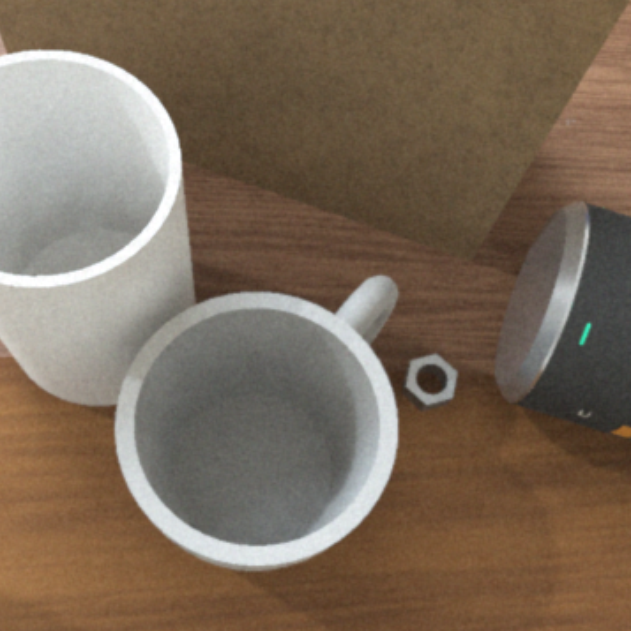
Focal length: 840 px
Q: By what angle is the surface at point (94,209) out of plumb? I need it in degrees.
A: 0
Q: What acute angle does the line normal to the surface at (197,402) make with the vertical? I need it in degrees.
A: 80
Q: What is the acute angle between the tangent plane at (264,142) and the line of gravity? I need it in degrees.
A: 0
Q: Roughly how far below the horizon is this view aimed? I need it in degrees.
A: 67
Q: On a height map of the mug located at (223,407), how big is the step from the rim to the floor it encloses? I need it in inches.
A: 2.4
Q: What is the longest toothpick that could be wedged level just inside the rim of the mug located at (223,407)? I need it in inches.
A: 2.5
